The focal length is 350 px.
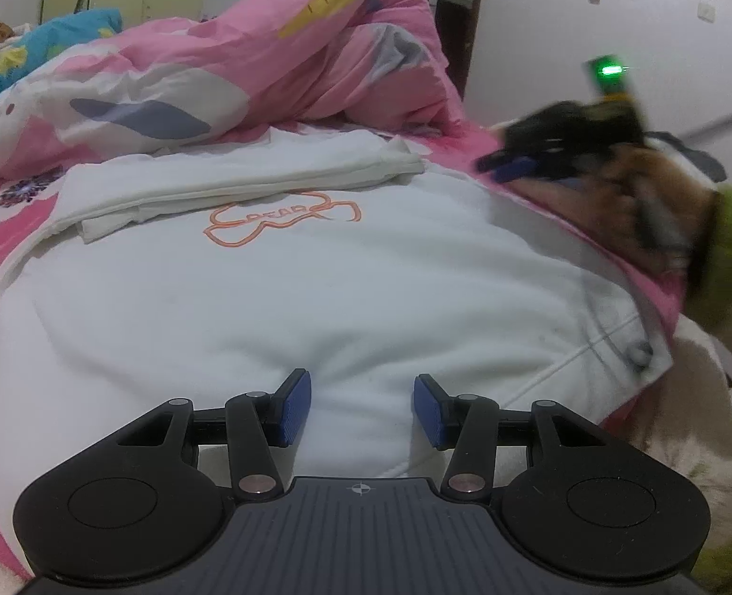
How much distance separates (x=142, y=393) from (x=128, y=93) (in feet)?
1.49

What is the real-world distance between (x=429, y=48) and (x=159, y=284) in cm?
82.7

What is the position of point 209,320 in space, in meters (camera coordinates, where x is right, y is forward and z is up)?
(-0.081, 0.170, -0.012)

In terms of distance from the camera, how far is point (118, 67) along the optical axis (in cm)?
33.4

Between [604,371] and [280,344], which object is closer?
[280,344]

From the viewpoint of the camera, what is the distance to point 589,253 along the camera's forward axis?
29.8cm

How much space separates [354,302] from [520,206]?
0.889 feet

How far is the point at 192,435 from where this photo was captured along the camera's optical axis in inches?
3.11

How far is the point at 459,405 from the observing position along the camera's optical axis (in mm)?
100

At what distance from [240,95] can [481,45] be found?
1.88 m

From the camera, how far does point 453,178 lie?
1.367 feet

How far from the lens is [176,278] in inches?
7.71

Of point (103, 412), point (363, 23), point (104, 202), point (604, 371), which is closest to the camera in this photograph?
point (103, 412)

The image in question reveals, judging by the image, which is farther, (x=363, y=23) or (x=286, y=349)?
(x=363, y=23)

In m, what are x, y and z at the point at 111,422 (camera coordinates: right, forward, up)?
(-0.104, 0.111, -0.052)

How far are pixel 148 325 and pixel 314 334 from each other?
8.9cm

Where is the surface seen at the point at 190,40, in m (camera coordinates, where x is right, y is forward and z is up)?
(-0.242, 0.350, 0.357)

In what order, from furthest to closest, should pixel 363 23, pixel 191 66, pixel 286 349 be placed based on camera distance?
pixel 363 23
pixel 191 66
pixel 286 349

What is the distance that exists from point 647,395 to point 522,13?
6.520 ft

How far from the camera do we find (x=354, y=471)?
123 mm

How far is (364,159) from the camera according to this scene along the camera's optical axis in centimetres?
36.0

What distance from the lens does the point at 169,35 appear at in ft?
1.16

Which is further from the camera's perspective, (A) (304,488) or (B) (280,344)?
(B) (280,344)
